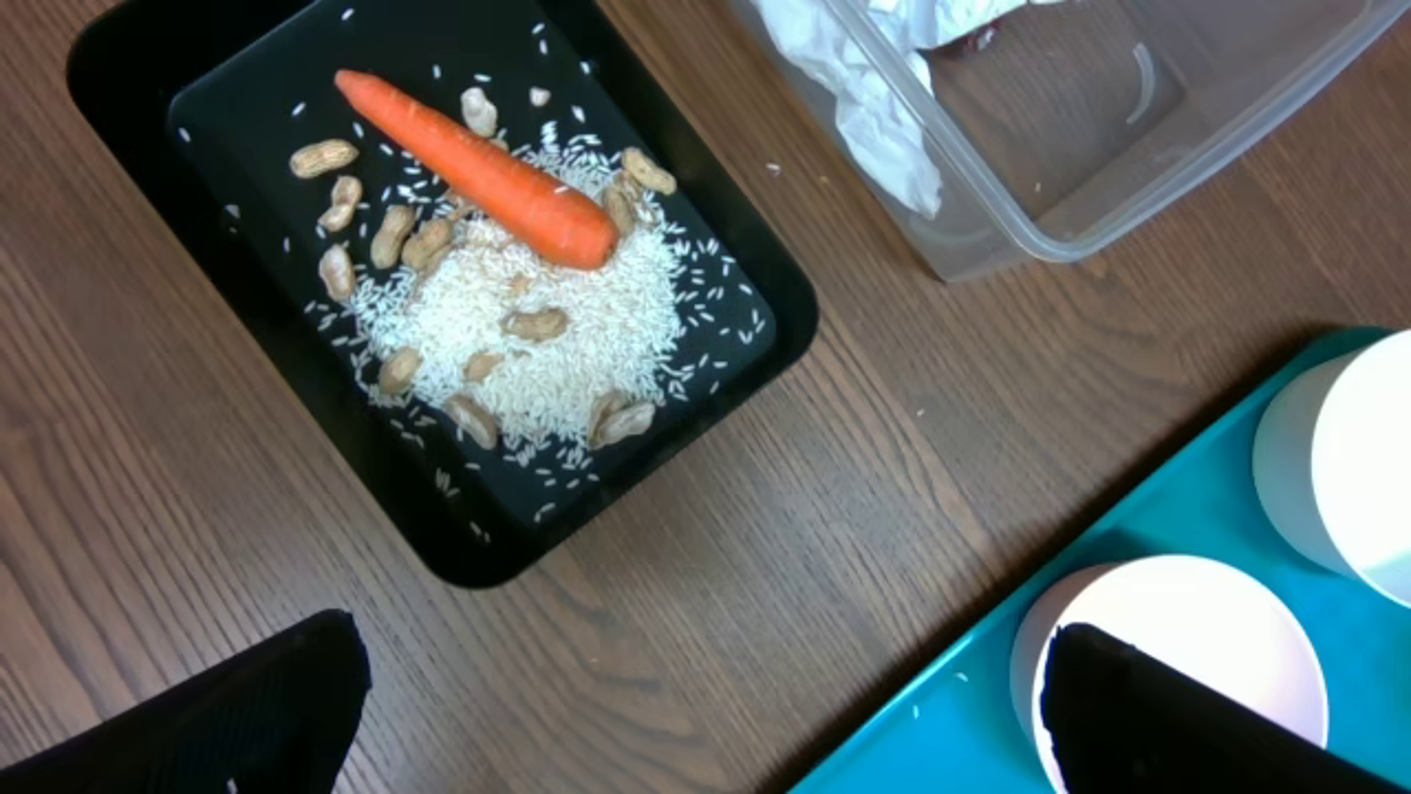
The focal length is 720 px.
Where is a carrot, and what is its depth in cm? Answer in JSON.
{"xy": [552, 217], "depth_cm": 28.7}
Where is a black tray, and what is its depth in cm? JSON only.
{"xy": [155, 51], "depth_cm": 29.5}
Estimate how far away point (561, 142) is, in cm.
31.9
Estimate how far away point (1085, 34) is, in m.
0.344
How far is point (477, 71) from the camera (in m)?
0.319
